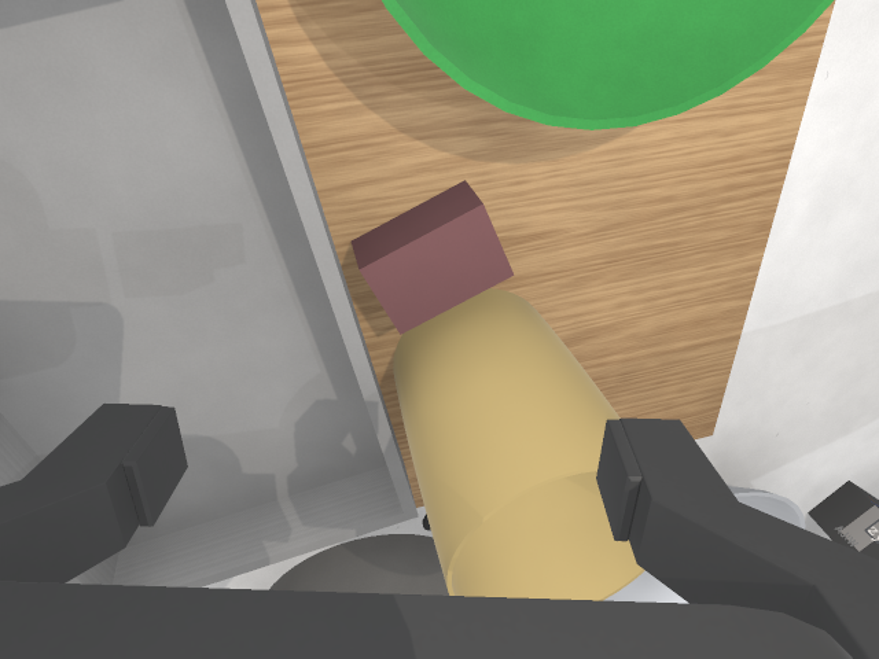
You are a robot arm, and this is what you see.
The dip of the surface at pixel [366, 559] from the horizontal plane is 82 degrees.
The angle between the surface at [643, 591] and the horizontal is 25 degrees.
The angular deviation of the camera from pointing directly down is 37 degrees.
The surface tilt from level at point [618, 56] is 48 degrees.
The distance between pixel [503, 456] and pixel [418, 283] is 74mm.
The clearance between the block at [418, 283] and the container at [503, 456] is 9mm.
